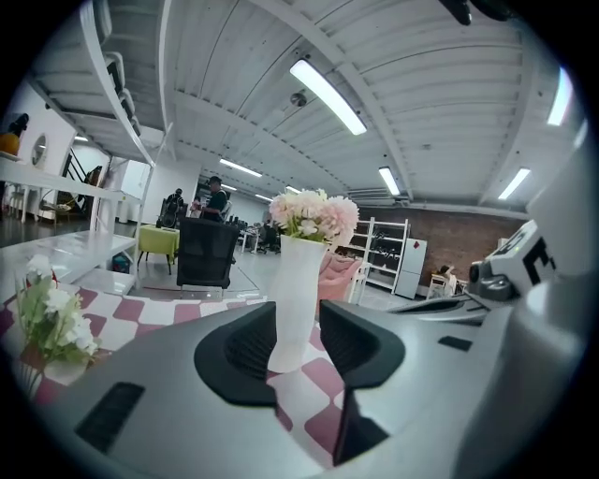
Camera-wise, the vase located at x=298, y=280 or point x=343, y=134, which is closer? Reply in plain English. Pretty sure it's the vase located at x=298, y=280.
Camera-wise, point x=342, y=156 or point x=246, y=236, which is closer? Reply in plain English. Pretty sure it's point x=342, y=156.
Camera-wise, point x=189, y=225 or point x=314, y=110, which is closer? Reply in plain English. Pretty sure it's point x=189, y=225.
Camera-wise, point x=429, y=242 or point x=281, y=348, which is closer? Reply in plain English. Pretty sure it's point x=281, y=348.
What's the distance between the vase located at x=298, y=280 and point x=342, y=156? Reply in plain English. Around 3.32 m.
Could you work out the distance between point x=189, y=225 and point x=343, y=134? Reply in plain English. The distance is about 2.63 m.
